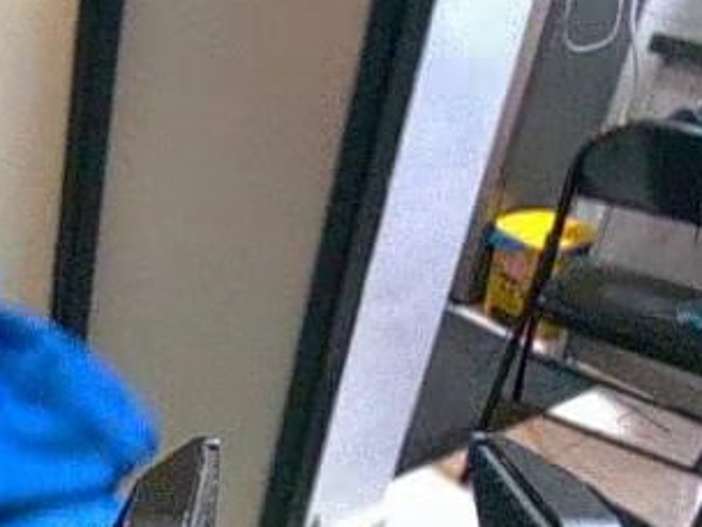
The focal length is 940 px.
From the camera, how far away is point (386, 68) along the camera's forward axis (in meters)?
1.066

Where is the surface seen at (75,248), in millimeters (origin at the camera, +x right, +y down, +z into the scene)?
(-296, -16, 974)

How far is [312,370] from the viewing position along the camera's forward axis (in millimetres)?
1174

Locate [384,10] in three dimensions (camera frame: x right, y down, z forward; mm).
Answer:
(33, -272, 1044)

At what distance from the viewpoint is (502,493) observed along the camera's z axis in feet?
0.330

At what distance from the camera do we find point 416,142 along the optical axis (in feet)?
3.737

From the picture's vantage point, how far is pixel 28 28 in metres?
0.877

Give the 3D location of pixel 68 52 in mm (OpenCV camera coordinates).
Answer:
(-282, -209, 917)

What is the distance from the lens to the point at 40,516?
226 mm

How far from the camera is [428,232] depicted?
1229mm

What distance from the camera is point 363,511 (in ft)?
4.531

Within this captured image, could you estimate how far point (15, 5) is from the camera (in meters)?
0.860
